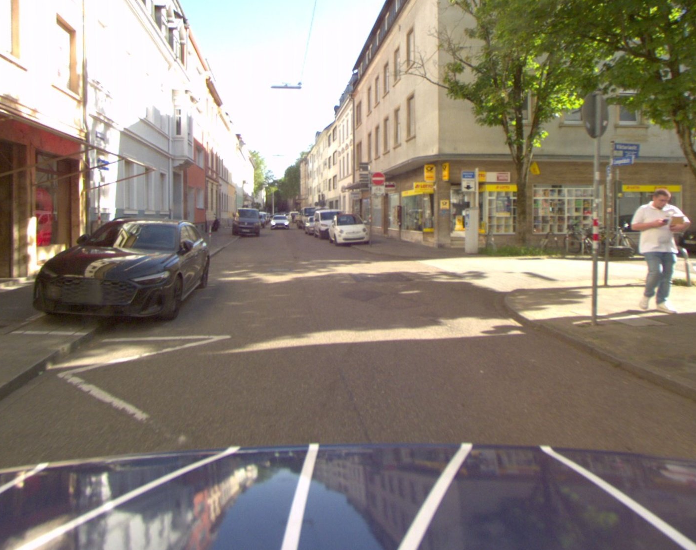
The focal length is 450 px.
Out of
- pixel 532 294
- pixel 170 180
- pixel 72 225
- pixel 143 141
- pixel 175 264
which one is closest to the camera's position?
pixel 175 264

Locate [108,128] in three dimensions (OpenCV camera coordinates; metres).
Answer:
(-7.39, -4.50, 12.97)

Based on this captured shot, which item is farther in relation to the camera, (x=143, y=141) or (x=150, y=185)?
(x=150, y=185)

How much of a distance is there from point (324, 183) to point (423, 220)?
4892cm

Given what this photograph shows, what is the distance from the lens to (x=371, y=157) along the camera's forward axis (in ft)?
106

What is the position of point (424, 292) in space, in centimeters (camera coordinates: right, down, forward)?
(158, 32, 974)

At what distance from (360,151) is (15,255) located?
29800mm

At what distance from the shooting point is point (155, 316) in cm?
603

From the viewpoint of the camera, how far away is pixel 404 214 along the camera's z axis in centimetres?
2386

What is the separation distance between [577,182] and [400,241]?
28.1 ft

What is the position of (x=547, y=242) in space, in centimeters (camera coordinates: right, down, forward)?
(707, -124, 1669)

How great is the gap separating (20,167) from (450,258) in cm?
1285

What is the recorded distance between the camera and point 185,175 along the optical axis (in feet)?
78.8

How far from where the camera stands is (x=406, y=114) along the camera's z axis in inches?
890

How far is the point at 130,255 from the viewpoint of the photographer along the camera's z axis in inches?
276

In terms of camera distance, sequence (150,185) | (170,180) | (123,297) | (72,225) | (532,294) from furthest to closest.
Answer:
1. (170,180)
2. (150,185)
3. (72,225)
4. (532,294)
5. (123,297)

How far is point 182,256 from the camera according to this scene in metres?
7.37

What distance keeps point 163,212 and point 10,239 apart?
11890 mm

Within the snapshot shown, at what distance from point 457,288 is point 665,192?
49.4 feet

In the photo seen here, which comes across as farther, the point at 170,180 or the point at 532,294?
the point at 170,180

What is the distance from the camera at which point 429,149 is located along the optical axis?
19.4 metres

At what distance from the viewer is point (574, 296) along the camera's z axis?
367 inches

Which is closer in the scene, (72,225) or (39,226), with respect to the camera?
(39,226)
